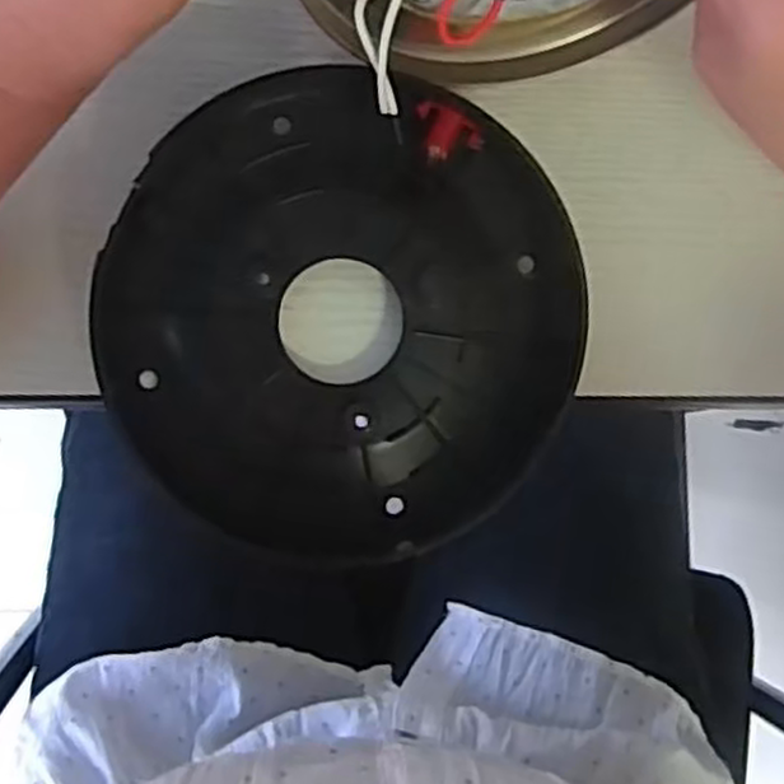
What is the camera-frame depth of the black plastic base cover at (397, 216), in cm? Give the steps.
Opposite edges: (88, 319), (586, 319)
Actual span across the line of sight ≈ 15.2 cm
Span in the image = 586 - 88 = 498 px
Focal length ≈ 920 px
Distance from the camera = focal length * actual span / span in the image = 920 * 15.2 / 498 = 28.1 cm
